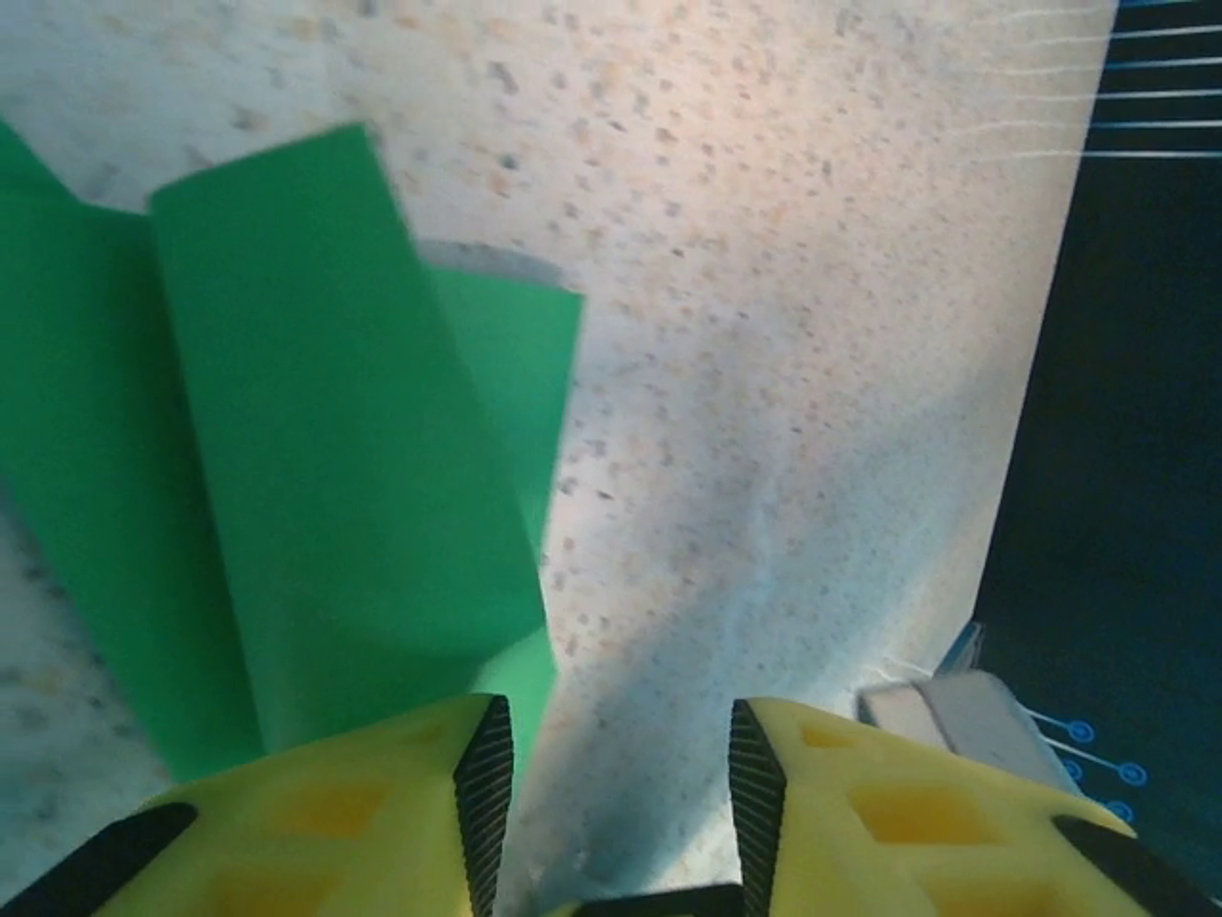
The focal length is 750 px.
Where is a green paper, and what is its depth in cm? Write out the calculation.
Position in the image: (379, 564)
Endpoints: (206, 465), (476, 397)
Span in the image = sqrt((476 - 206)^2 + (465 - 397)^2) = 278 px
Real span ≈ 3.0 cm
Distance from the camera = focal length * real span / span in the image = 750 * 3.0 / 278 = 8.1 cm
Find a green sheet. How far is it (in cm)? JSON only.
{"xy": [375, 415], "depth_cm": 8.4}
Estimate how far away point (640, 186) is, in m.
0.129
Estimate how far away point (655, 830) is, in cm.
19.9
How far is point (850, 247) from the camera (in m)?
0.209
